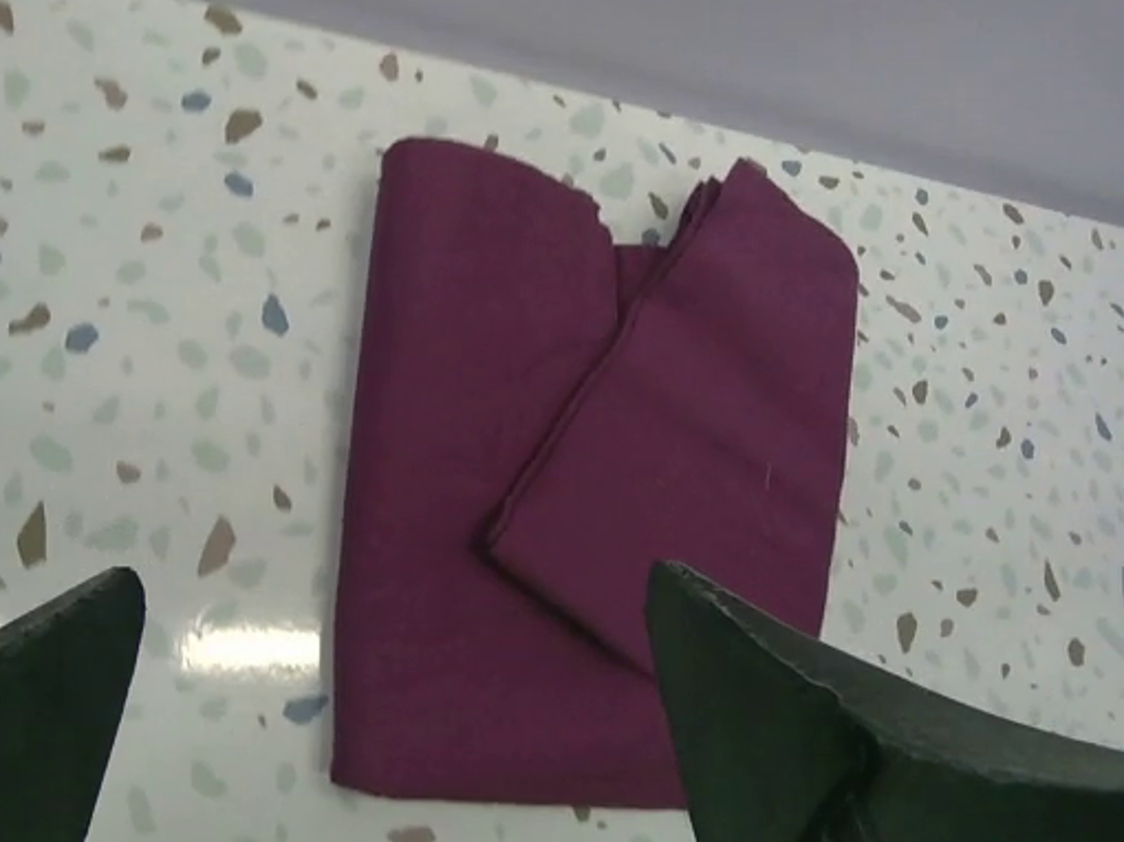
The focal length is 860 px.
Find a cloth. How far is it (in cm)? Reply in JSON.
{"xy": [587, 413], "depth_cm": 42.5}
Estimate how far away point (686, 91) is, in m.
0.552
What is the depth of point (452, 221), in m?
0.422
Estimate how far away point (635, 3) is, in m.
0.484
